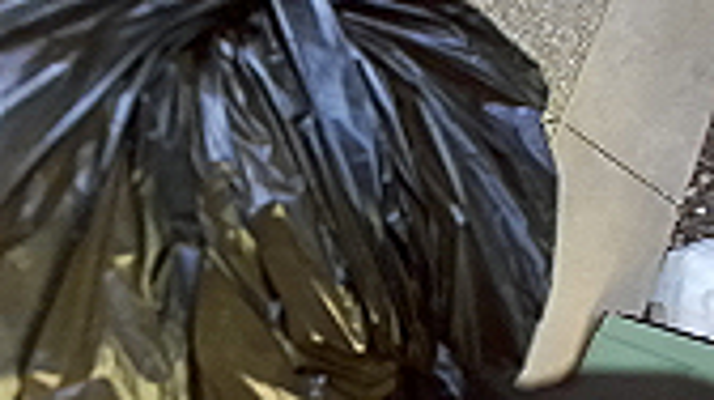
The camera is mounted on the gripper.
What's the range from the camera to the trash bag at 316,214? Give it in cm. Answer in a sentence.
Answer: In this image, the depth of the trash bag at 316,214 is roughly 13.0 centimetres.
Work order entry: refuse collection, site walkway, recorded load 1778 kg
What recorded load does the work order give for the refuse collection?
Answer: The work order gives a recorded load of 1778 kg.
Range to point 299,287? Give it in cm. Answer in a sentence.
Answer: Seen from the camera, point 299,287 lies at a depth of 12.7 centimetres.
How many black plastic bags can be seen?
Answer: Just one
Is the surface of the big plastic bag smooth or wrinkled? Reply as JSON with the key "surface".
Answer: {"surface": "wrinkled"}
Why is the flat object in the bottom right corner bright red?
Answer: It isn't red; the flat object in the bottom right corner is green.
